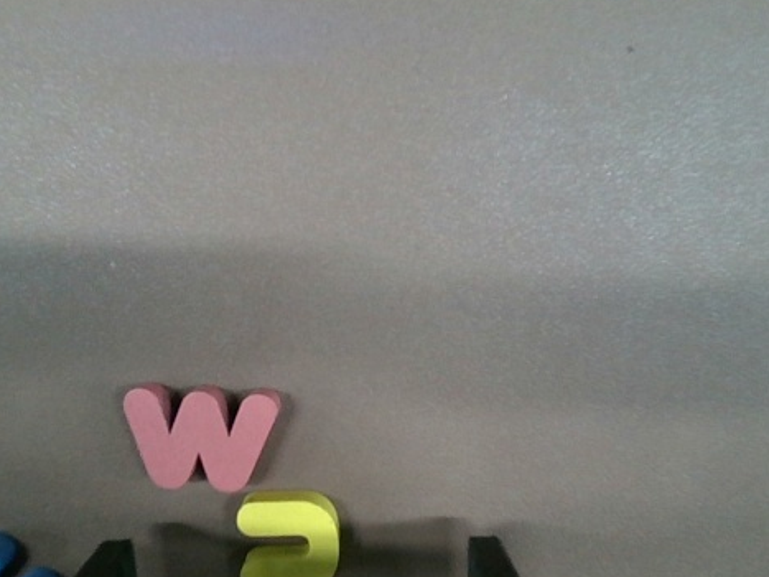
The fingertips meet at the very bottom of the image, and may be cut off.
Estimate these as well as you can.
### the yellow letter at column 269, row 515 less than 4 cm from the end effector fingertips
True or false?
True

